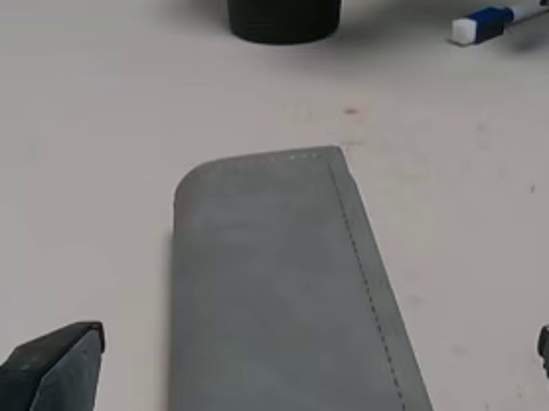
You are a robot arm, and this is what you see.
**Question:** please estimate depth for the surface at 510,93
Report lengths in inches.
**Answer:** 13.8 inches

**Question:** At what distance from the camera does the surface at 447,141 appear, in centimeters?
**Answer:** 31.6 centimeters

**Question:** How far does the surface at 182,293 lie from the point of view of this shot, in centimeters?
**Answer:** 19.9 centimeters

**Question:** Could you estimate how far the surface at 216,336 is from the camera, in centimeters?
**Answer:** 18.2 centimeters

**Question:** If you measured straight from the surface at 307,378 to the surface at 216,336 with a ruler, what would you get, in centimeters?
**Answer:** 2.6 centimeters

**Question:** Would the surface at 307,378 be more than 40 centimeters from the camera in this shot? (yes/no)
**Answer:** No

